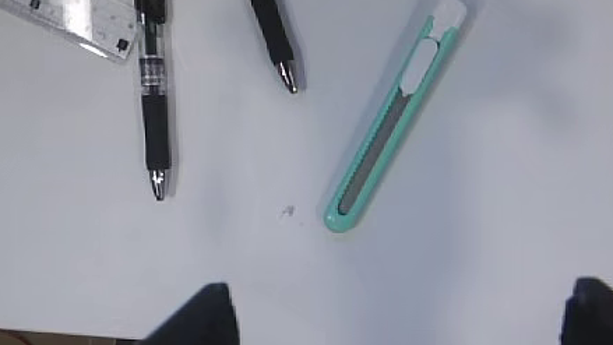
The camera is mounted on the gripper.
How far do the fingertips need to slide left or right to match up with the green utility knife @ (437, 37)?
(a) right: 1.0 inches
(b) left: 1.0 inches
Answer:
(a) right: 1.0 inches
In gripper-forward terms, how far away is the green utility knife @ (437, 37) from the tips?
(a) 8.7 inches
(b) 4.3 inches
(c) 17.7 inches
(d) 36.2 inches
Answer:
(a) 8.7 inches
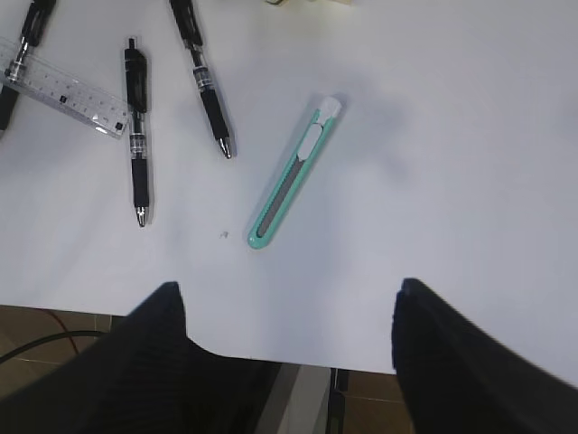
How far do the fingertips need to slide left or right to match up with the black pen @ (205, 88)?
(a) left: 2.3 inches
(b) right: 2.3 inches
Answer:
(a) left: 2.3 inches
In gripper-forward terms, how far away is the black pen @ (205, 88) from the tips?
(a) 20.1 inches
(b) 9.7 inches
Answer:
(b) 9.7 inches
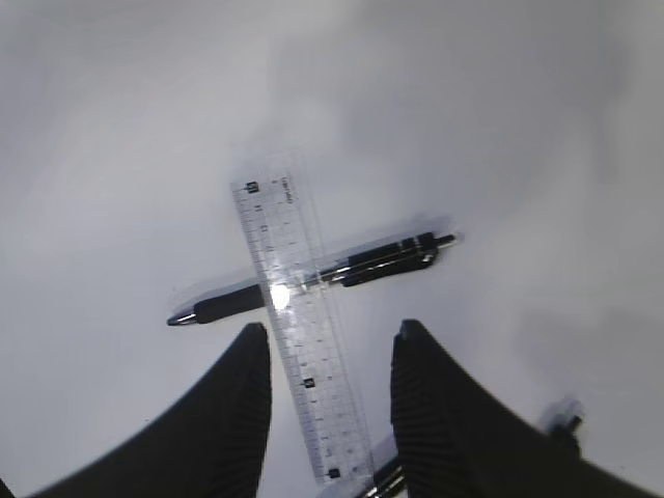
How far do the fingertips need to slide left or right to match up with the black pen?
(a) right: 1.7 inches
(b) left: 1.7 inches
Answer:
(a) right: 1.7 inches
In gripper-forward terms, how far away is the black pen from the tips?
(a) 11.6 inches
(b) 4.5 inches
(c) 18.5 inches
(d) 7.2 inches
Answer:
(b) 4.5 inches
